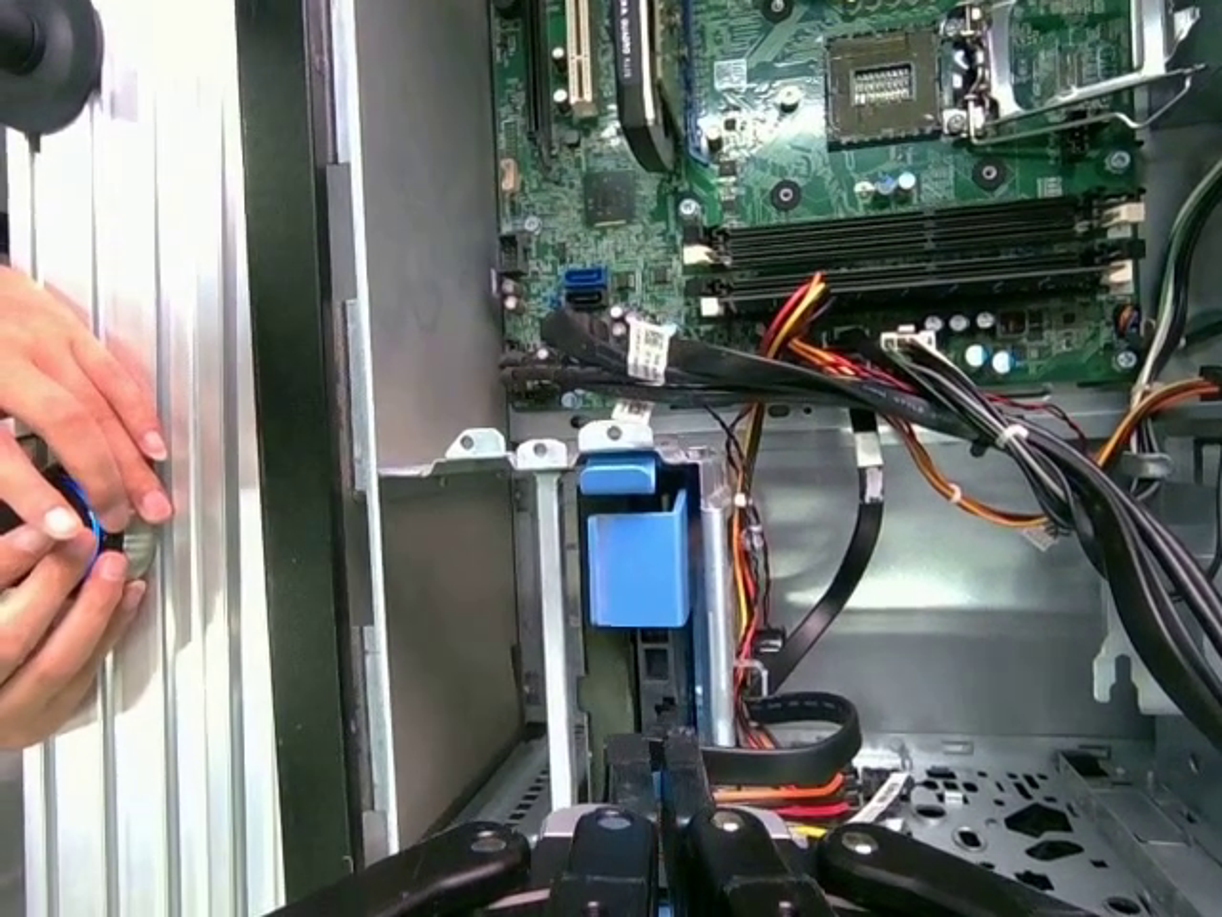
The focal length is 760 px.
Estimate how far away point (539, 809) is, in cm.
25.1
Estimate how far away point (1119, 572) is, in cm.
19.6
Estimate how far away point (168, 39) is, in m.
0.38
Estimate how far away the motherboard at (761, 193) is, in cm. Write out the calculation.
Physical size ≈ 24.3 cm
Edge pixels: (499, 193), (1138, 193)
Size in the image = 1138 − 499 = 639 px
Distance = focal length × physical size / size in the image = 760 × 24.3 / 639 = 28.9 cm
